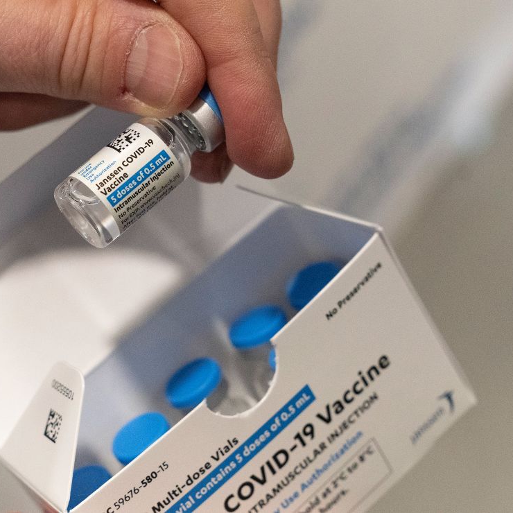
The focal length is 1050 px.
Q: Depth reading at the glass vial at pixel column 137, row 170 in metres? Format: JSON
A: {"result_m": 0.197}
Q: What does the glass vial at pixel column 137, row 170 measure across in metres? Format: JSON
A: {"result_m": 0.014}
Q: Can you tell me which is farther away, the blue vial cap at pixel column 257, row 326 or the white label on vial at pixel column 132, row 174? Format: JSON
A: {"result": "blue vial cap"}
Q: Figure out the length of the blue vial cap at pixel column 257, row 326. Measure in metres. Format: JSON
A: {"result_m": 0.014}
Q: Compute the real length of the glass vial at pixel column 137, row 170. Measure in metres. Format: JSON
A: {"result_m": 0.036}
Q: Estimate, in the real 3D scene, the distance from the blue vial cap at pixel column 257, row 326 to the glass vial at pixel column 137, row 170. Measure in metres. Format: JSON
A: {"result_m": 0.054}
